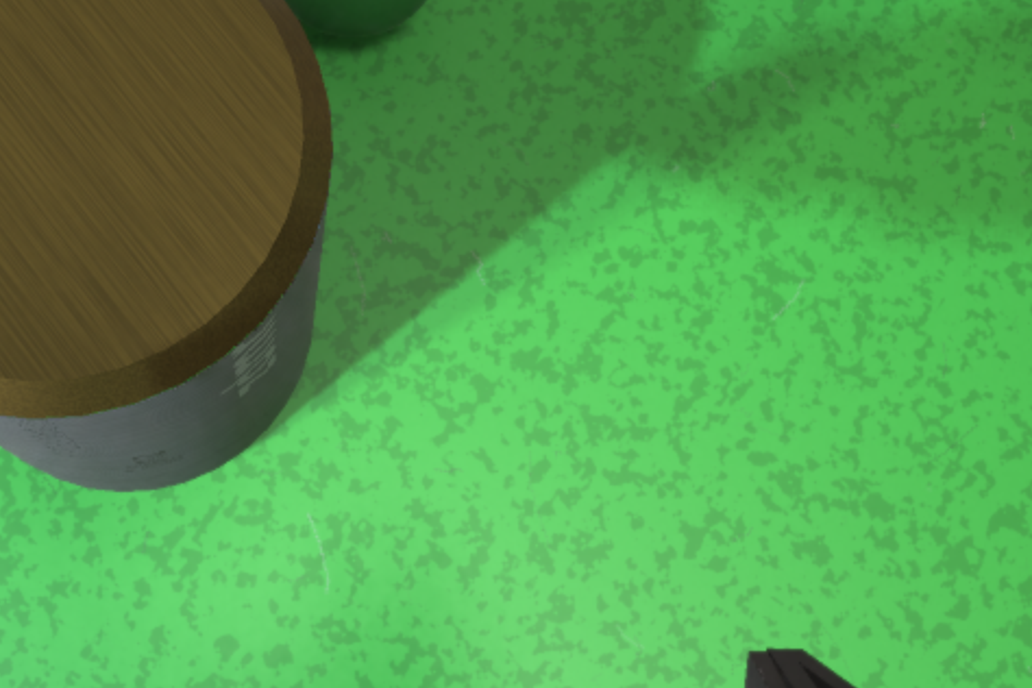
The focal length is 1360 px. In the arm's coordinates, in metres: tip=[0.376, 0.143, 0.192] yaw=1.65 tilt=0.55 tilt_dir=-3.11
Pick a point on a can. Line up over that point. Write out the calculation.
Can: pixel (66, 183)
Spot straight below the gripper: (246, 641)
Gap right in the image ≈ -0.022 m
Gap up in the image ≈ 0.058 m
Image right, in the arm's axes = (cos(yaw), sin(yaw)) = (cos(1.65), sin(1.65)) = (-0.079, 0.997)
Image up, in the arm's axes = (-sin(yaw), cos(yaw)) = (-0.997, -0.079)
Move = gap right * image right + gap up * image up = -0.022 * (-0.079, 0.997) + 0.058 * (-0.997, -0.079) = (-0.056, -0.027) m
Target = tip + move = (0.376, 0.143) + (-0.056, -0.027) = (0.320, 0.116) m
Length of the move = sqrt((-0.056)^2 + (-0.027)^2) = 0.062 m
Lined up before moving (within 0.02 m)? 0.062 >= 0.02, so no
